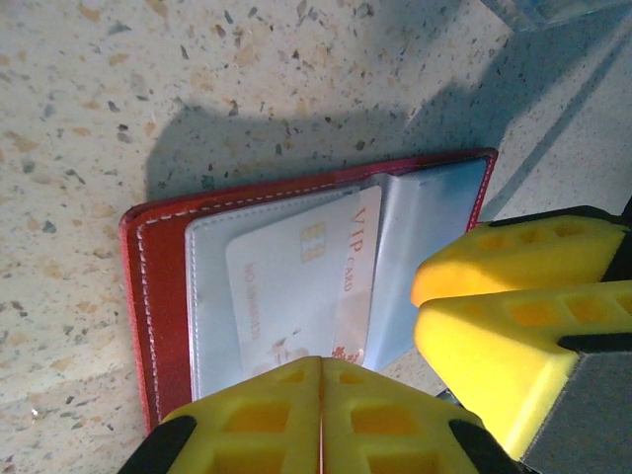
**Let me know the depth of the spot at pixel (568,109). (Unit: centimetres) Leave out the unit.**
22.0

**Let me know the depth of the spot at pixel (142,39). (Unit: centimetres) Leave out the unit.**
7.0

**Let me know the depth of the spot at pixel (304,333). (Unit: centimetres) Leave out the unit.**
12.8

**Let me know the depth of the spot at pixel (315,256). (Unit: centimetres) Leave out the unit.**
11.6

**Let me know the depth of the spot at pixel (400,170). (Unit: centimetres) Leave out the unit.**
13.2

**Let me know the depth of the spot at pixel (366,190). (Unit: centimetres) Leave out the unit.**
12.1

